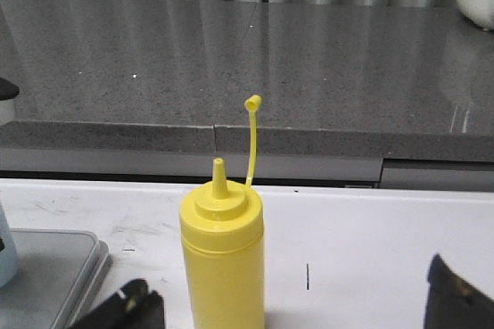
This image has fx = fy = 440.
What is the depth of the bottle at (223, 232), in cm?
31.3
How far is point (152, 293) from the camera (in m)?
0.094
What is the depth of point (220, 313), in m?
0.342
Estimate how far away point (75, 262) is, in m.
0.441
